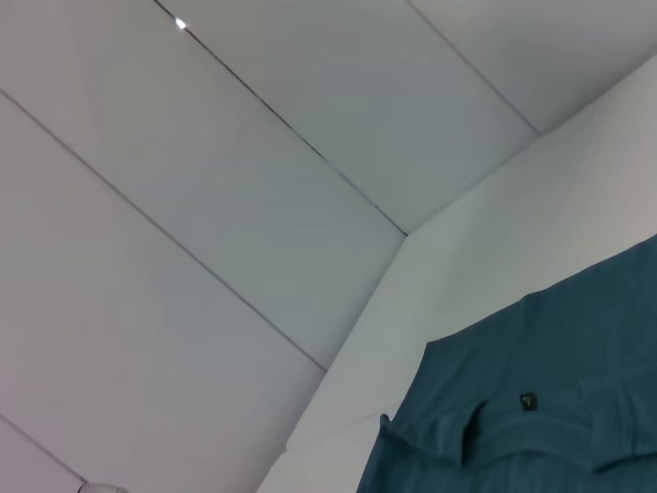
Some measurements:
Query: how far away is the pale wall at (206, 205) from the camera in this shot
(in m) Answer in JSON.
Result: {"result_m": 1.2}
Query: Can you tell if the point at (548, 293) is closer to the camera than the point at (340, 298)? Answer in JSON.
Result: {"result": true}
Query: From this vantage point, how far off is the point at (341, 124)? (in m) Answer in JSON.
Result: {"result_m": 1.3}
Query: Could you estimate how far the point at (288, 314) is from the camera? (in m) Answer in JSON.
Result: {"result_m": 1.2}
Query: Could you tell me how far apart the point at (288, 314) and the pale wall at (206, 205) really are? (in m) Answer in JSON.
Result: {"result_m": 0.3}
